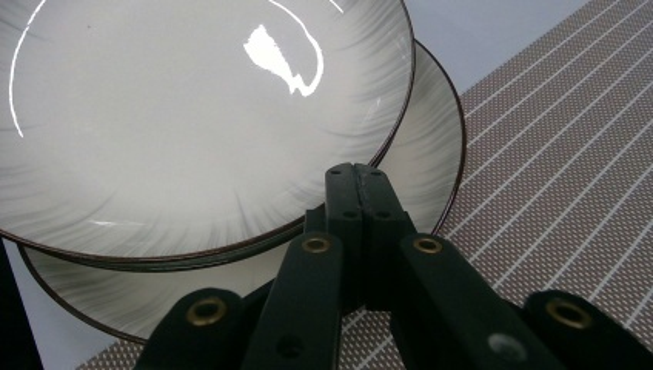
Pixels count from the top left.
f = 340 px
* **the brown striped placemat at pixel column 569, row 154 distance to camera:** 6.3 inches.
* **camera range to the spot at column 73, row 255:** 4.1 inches.
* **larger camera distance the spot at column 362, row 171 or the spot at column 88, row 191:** The spot at column 88, row 191.
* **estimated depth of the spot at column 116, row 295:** 4.3 inches.
